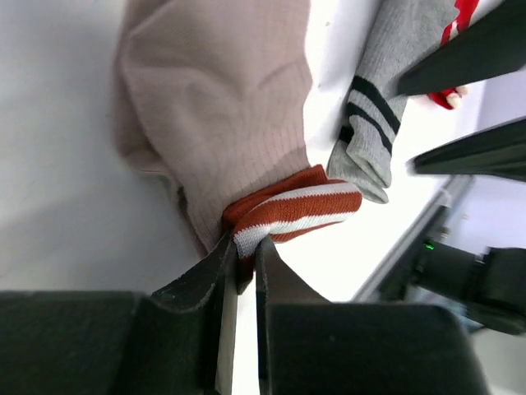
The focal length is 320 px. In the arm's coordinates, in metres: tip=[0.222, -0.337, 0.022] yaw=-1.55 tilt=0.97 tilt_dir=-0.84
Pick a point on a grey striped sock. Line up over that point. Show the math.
Grey striped sock: pixel (408, 26)
Spot straight below the gripper: (229, 230)
Offset right in the picture ≈ 0.158 m
Offset up in the picture ≈ 0.111 m
Picture right, in the arm's axes = (cos(yaw), sin(yaw)) = (cos(-1.55), sin(-1.55)) = (0.021, -1.000)
Picture up, in the arm's axes = (-sin(yaw), cos(yaw)) = (1.000, 0.021)
Move = offset right × picture right + offset up × picture up = 0.158 × (0.021, -1.000) + 0.111 × (1.000, 0.021) = (0.114, -0.156) m
New position = tip + move = (0.222, -0.337) + (0.114, -0.156) = (0.336, -0.493) m
Length of the move = √(0.114² + (-0.156)²) = 0.193 m
Already lined up (within 0.02 m)? 0.193 ≥ 0.02, so no
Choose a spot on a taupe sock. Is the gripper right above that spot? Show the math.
Taupe sock: pixel (212, 74)
Spot straight below the gripper: (229, 230)
Offset right in the picture ≈ -0.011 m
Offset up in the picture ≈ 0.070 m
Picture right, in the arm's axes = (cos(yaw), sin(yaw)) = (cos(-1.55), sin(-1.55)) = (0.021, -1.000)
Picture up, in the arm's axes = (-sin(yaw), cos(yaw)) = (1.000, 0.021)
Move = offset right × picture right + offset up × picture up = -0.011 × (0.021, -1.000) + 0.070 × (1.000, 0.021) = (0.070, 0.012) m
New position = tip + move = (0.222, -0.337) + (0.070, 0.012) = (0.292, -0.325) m
Length of the move = √(0.070² + 0.012²) = 0.071 m
Lined up (within 0.02 m)? 0.071 ≥ 0.02, so no
